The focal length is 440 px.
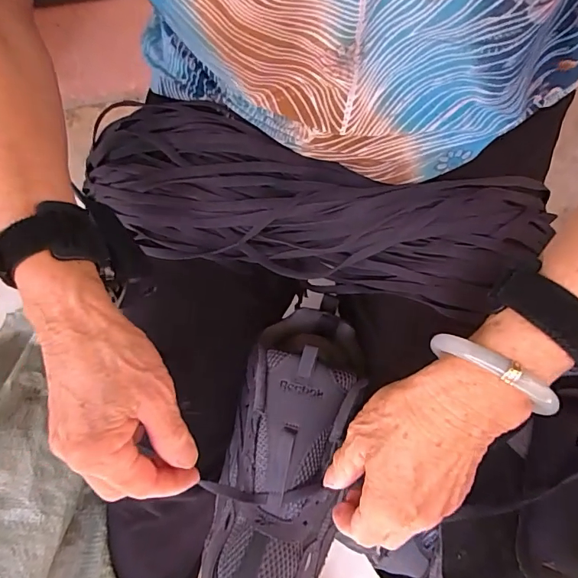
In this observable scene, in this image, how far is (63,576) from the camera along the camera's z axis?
1.549ft

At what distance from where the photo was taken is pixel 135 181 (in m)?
0.333

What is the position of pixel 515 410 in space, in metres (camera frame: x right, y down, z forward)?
(0.115, 0.062, 0.221)

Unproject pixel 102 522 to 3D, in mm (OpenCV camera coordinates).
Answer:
(-211, 265, 496)

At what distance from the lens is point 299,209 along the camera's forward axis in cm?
32.6

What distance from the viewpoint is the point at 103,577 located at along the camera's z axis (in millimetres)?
468

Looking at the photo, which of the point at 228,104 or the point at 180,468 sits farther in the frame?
the point at 228,104

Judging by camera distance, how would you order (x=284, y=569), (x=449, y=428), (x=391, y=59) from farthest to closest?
(x=284, y=569) > (x=391, y=59) > (x=449, y=428)

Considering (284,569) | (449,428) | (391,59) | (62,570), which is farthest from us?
(62,570)

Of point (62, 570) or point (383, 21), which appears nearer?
point (383, 21)

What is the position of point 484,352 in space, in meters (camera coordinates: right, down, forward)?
(0.093, 0.031, 0.209)

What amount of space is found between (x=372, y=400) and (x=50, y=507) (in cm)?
38.6

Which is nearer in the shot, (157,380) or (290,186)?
(157,380)

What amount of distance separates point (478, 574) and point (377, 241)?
230 millimetres

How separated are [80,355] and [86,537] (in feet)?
1.239

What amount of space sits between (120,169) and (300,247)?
151 mm

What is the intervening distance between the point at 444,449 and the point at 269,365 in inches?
6.19

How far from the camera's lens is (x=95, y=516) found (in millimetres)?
500

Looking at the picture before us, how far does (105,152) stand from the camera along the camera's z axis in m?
0.347

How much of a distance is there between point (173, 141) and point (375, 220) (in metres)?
0.161

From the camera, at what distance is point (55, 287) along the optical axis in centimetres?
22.7

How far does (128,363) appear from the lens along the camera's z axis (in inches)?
9.20

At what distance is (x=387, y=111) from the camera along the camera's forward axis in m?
0.297
